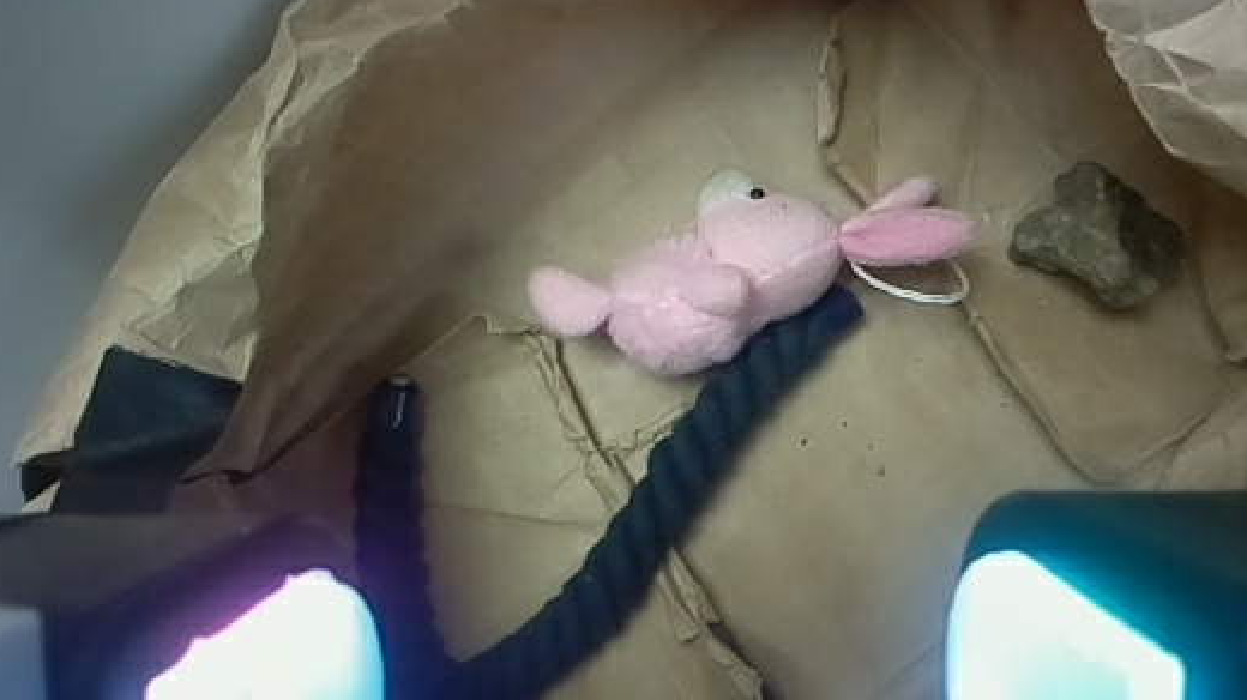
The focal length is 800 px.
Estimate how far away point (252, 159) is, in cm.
14.4
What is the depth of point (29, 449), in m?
0.129
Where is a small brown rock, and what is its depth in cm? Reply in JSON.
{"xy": [1099, 231], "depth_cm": 18.8}
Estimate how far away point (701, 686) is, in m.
0.199
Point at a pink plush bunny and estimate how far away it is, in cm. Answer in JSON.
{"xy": [713, 281], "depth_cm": 18.7}
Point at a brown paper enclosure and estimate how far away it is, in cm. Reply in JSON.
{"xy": [509, 15], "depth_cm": 19.7}
